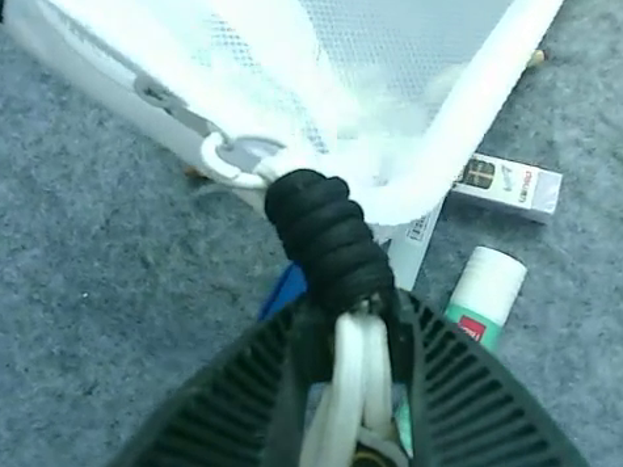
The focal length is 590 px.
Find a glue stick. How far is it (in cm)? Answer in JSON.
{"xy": [484, 289], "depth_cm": 19.3}
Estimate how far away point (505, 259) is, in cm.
19.6
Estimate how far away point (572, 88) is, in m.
0.232
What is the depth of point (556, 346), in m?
0.205
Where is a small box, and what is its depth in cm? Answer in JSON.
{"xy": [508, 185], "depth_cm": 20.7}
